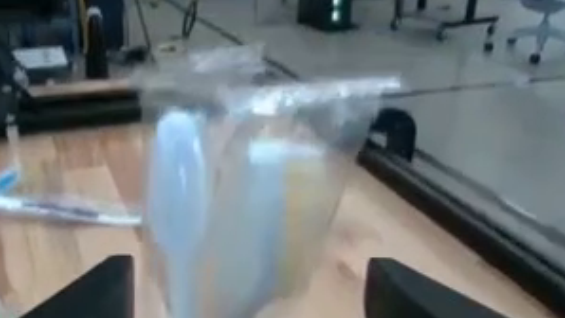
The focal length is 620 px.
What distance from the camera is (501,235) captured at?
46.2 centimetres

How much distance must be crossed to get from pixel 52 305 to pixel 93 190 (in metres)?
0.459

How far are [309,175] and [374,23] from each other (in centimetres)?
546.7

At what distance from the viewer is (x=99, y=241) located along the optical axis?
441mm

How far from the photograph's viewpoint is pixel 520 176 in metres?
2.795

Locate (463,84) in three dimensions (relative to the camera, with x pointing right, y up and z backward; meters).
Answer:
(1.079, 0.453, -3.967)

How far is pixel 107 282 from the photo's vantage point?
0.291ft

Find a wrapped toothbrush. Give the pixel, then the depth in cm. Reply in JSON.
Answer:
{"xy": [196, 229], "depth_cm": 11.8}

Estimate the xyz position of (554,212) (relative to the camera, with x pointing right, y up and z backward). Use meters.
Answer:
(1.016, -0.209, -2.502)

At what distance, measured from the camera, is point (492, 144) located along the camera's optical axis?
10.163ft

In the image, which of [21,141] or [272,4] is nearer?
[21,141]

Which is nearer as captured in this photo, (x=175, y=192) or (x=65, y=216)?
(x=175, y=192)

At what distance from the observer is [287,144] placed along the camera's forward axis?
0.103m

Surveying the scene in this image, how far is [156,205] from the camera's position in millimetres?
130

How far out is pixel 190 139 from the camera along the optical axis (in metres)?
0.121

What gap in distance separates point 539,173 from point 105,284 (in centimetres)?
295.6

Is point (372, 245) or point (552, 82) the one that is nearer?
point (372, 245)

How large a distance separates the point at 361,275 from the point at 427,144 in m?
2.703
